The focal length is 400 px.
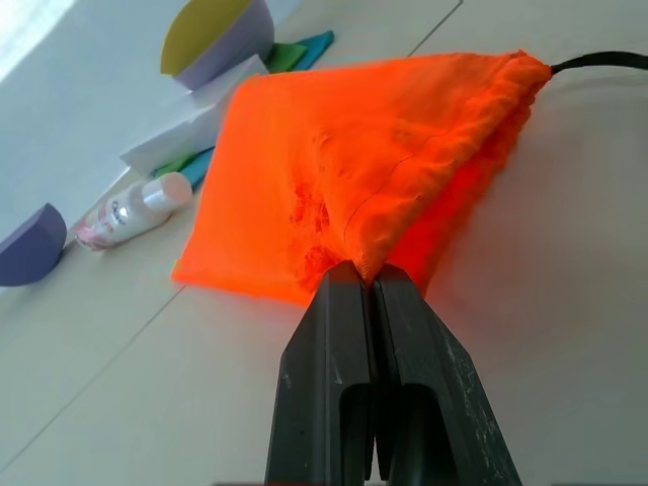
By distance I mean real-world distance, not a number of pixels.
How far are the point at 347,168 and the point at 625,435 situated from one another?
0.089 meters

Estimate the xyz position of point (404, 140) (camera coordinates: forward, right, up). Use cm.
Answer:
(12.6, 2.5, 3.3)

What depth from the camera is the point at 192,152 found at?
0.392 metres

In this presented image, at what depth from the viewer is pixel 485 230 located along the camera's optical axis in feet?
0.421

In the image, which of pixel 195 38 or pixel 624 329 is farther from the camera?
pixel 195 38

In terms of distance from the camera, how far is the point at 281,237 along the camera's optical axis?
0.482 ft

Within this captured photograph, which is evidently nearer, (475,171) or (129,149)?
(475,171)

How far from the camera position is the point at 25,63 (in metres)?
0.602

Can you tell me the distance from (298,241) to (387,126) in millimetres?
49

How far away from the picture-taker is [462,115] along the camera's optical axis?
130 millimetres

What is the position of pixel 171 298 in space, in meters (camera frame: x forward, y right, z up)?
(0.238, -0.091, -0.032)

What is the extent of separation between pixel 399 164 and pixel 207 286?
0.465 ft

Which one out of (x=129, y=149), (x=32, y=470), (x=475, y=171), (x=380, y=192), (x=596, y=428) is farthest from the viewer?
(x=129, y=149)

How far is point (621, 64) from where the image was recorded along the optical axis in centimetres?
13.8

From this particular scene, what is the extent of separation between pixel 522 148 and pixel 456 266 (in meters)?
0.054

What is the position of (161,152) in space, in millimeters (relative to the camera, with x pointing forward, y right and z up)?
(412, -167, 95)

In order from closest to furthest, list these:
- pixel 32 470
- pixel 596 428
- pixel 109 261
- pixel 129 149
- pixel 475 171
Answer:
pixel 596 428, pixel 475 171, pixel 32 470, pixel 109 261, pixel 129 149

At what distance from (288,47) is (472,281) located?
38.2 centimetres

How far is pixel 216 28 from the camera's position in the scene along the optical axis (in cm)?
40.9

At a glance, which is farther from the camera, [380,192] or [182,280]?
[182,280]

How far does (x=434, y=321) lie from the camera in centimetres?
7.2

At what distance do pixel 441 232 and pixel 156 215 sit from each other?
262 millimetres

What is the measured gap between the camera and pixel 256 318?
6.86 inches
